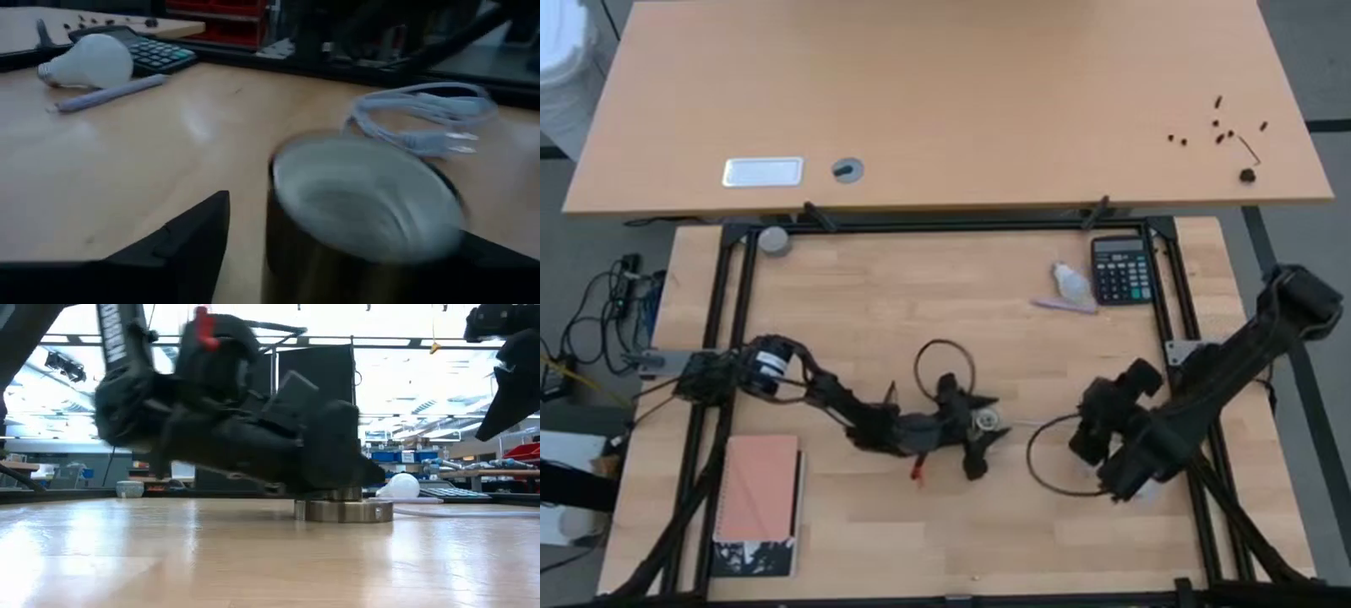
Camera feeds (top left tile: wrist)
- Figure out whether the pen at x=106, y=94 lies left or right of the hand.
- I'd say left.
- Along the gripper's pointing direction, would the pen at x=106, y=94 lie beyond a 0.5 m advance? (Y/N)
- N.
